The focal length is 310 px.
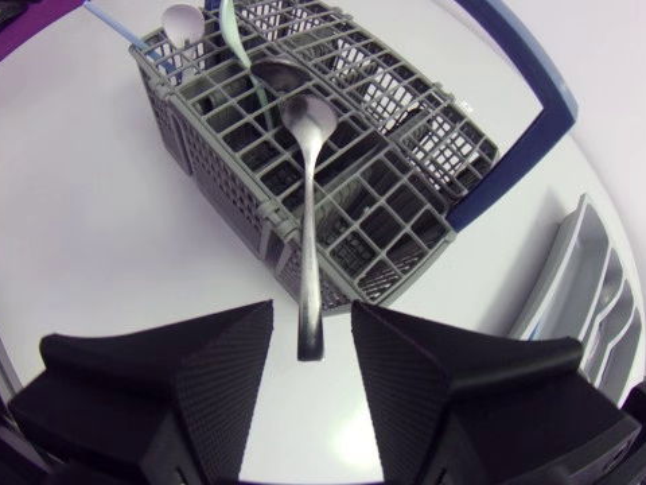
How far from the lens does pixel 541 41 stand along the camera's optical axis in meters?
0.382

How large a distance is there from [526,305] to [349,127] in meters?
0.279

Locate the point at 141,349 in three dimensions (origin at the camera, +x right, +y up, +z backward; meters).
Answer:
(-0.034, -0.021, -0.048)

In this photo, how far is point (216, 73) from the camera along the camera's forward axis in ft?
0.474

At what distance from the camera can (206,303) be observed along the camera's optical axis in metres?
0.222

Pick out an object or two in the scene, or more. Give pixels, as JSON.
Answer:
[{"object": "metal spoon", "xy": [308, 202]}, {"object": "grey drawer organizer", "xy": [584, 297]}]

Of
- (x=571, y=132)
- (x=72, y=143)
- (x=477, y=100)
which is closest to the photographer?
(x=72, y=143)

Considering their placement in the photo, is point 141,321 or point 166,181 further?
point 166,181

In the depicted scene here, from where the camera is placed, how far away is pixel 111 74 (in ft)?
0.845

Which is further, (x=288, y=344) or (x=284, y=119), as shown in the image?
(x=288, y=344)

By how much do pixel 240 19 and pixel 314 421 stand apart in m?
0.301

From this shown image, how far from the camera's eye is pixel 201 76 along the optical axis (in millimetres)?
140

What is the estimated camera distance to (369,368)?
0.086 meters

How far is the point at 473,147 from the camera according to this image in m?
0.168

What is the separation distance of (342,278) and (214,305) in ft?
0.450

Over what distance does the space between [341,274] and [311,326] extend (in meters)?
0.031

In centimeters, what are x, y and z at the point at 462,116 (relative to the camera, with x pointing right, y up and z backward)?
(9.4, 8.3, -17.7)

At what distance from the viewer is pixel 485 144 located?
17.4 cm
